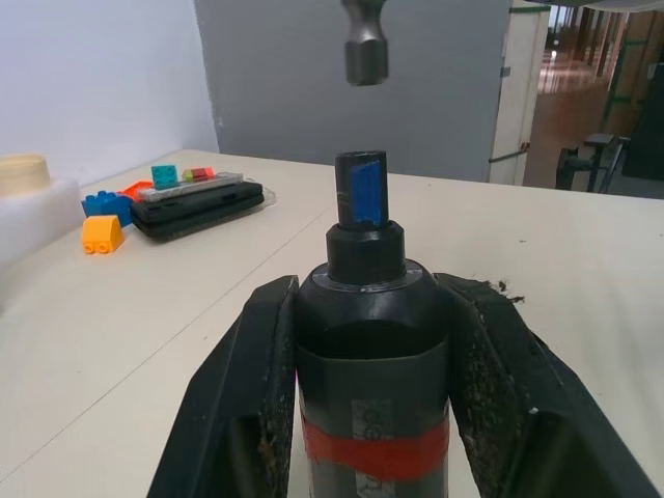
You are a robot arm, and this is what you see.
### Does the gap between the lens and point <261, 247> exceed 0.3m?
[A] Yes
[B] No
[A]

